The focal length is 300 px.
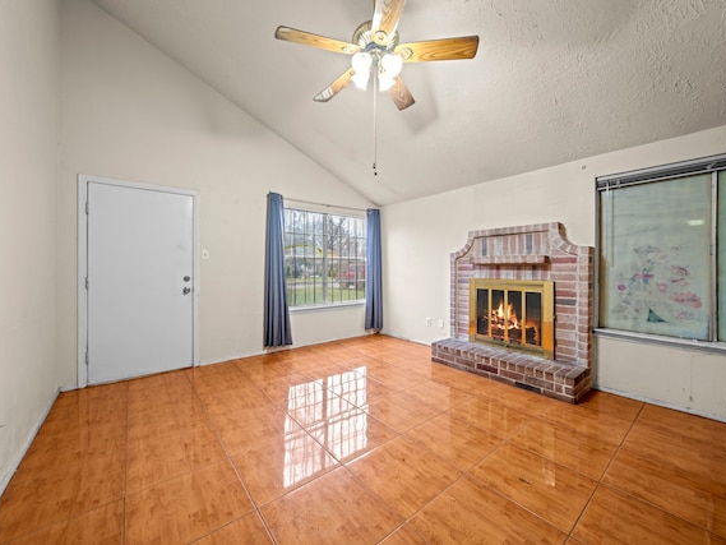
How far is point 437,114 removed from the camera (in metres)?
2.83

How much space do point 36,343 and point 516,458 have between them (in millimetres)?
3260

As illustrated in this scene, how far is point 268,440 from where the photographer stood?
1.97m

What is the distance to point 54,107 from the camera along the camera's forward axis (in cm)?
256

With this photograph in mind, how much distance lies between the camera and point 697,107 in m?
2.11

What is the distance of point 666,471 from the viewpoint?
166 cm

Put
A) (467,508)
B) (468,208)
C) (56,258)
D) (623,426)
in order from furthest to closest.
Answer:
(468,208) → (56,258) → (623,426) → (467,508)

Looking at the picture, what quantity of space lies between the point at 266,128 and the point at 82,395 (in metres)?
3.39

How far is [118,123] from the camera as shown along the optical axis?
2973 millimetres

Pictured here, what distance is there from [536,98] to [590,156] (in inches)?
33.8

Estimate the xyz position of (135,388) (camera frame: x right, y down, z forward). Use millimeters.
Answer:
(-2096, 1071, 2804)

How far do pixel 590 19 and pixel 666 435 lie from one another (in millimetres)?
2684

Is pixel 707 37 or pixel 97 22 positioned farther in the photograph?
pixel 97 22

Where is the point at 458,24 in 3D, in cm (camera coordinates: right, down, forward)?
(65, -168, 206)

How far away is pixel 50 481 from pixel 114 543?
71 cm

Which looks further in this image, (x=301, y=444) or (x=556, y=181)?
(x=556, y=181)

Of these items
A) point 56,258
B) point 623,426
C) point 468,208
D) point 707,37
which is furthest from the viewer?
point 468,208

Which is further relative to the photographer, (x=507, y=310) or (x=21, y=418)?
(x=507, y=310)

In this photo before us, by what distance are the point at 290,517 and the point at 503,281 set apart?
9.62 feet

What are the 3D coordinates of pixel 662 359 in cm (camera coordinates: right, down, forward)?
(241, 70, 244)

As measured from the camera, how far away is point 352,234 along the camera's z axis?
191 inches

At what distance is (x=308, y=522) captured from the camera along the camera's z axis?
4.38 feet

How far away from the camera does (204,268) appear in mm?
3467
